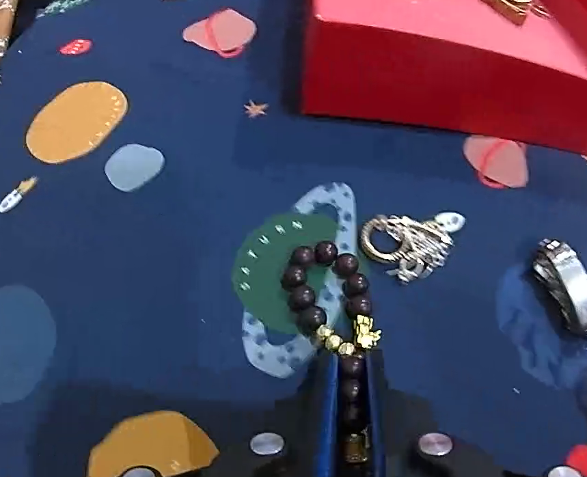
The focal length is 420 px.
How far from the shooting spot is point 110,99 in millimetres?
182

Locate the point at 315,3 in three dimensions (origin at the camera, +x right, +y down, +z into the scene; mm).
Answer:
(6, -92, 146)

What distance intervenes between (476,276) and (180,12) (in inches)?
8.85

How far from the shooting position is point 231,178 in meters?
0.161

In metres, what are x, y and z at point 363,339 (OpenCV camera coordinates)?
(0.022, 0.032, 0.128)

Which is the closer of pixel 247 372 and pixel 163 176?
pixel 247 372

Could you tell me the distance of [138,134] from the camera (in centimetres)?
17.1

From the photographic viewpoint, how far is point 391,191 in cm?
16.5

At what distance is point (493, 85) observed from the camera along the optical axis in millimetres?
159

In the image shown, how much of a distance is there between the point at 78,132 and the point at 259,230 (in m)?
0.100

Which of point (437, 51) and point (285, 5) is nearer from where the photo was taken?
point (437, 51)

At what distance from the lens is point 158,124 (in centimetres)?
17.5

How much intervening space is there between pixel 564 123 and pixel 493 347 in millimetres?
123

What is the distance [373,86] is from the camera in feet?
0.542

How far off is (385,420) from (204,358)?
0.202 feet

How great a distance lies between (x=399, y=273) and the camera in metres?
0.145

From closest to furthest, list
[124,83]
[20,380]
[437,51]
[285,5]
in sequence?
[20,380], [437,51], [124,83], [285,5]

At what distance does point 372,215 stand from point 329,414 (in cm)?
8.7

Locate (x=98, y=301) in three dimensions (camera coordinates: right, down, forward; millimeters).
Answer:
(-67, 20, 131)

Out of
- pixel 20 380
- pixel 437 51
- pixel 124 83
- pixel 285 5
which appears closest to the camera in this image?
pixel 20 380

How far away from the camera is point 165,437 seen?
11.1 centimetres

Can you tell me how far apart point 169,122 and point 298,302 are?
10.0cm

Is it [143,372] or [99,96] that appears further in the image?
[99,96]
